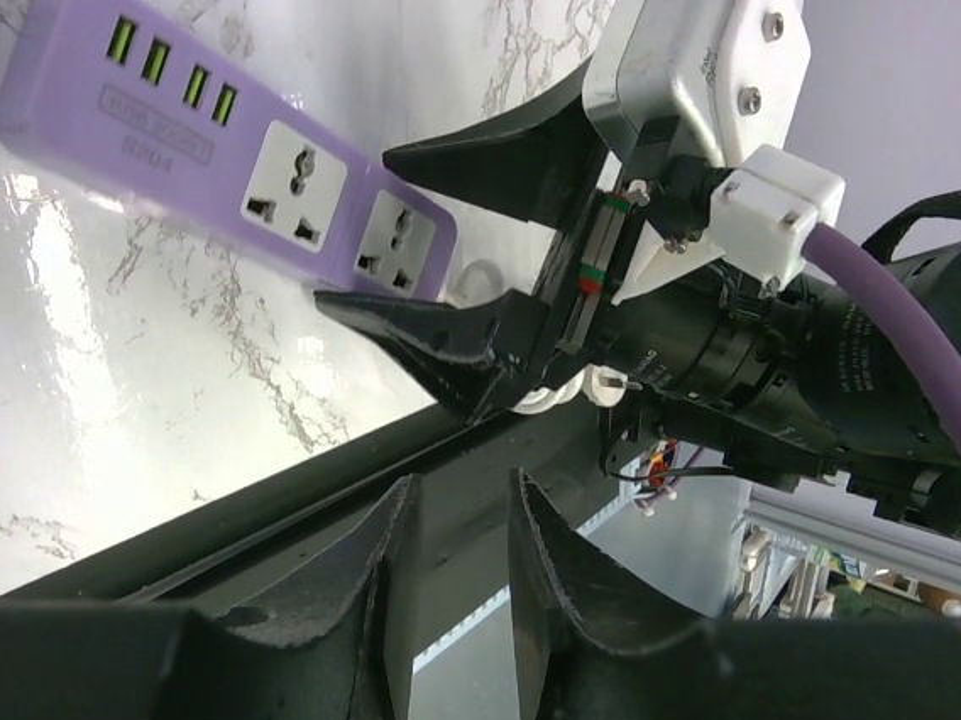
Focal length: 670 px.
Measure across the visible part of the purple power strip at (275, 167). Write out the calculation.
Physical size ~ 16.1 cm
Opposite edges: (16, 50), (454, 248)
Apparent size = sqrt((454 - 16)**2 + (248 - 50)**2) = 481 px
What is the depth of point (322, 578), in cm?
8.9
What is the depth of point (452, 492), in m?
0.38
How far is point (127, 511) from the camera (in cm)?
24.2
